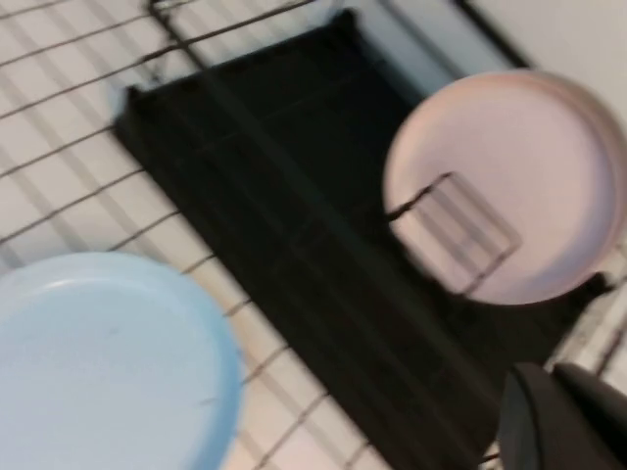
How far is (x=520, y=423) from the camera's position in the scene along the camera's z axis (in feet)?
0.333

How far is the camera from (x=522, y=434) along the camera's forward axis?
0.100 m

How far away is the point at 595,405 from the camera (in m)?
0.096

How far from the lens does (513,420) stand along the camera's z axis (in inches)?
4.20
